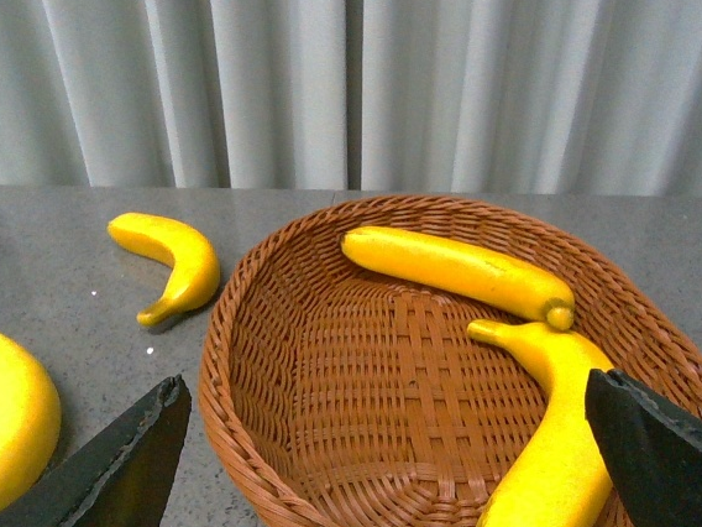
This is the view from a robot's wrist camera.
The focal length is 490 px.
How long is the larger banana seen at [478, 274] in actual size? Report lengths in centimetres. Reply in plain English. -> From one end to the other, the larger banana seen at [478, 274] is roughly 17.4 centimetres.
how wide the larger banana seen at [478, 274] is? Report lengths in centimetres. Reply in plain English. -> The breadth of the larger banana seen at [478, 274] is about 3.9 centimetres.
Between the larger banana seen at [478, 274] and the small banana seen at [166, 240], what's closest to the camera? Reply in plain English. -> Depth-wise, of the larger banana seen at [478, 274] and the small banana seen at [166, 240], the nearer is the larger banana.
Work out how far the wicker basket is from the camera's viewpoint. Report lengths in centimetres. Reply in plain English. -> The wicker basket appears at a camera distance of 28.1 centimetres.
